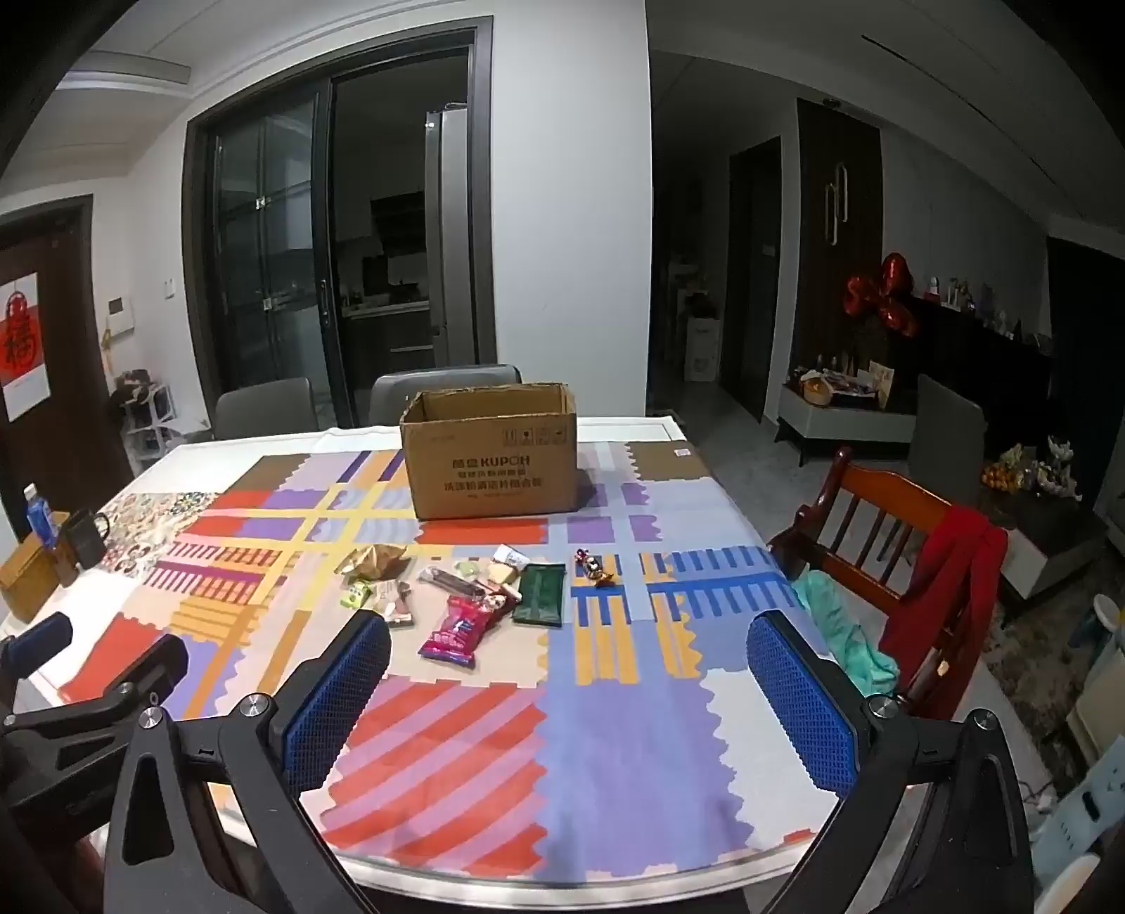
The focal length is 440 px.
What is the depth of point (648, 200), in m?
1.36
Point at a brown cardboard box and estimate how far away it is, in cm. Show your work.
Pixel: (486, 452)
Edges: (405, 455), (576, 446)
Apparent size = √((576 - 405)² + (455 - 446)²) = 171 px
Real size ≈ 23.0 cm
Distance from the camera = focal length · real size / apparent size = 440 · 23.0 / 171 = 59.2 cm
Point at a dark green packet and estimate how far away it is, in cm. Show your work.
Pixel: (541, 582)
Edges: (520, 592), (562, 595)
Apparent size = √((562 - 520)² + (595 - 592)²) = 42 px
Real size ≈ 4.7 cm
Distance from the camera = focal length · real size / apparent size = 440 · 4.7 / 42 = 49.2 cm
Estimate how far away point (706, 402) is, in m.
3.31
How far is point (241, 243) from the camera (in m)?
1.37
